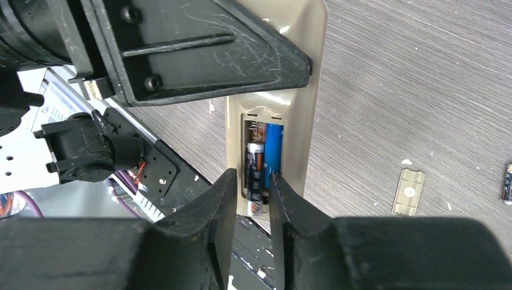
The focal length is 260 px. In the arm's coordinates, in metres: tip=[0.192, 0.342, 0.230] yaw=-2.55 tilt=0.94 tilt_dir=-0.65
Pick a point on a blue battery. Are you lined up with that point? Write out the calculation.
Blue battery: at (274, 131)
Where the gripper would land if lowered straight down: (252, 175)
Offset right in the image ≈ 0.017 m
Offset up in the image ≈ 0.025 m
Image right, in the arm's axes = (cos(yaw), sin(yaw)) = (cos(-2.55), sin(-2.55)) = (-0.830, -0.558)
Image up, in the arm's axes = (-sin(yaw), cos(yaw)) = (0.558, -0.830)
Move = offset right · image right + offset up · image up = 0.017 · (-0.830, -0.558) + 0.025 · (0.558, -0.830) = (0.000, -0.030) m
Target = tip + move = (0.192, 0.342) + (0.000, -0.030) = (0.192, 0.312) m
Length of the move = √(0.000² + (-0.030)²) = 0.030 m
Lined up (within 0.02 m)? 0.030 ≥ 0.02, so no
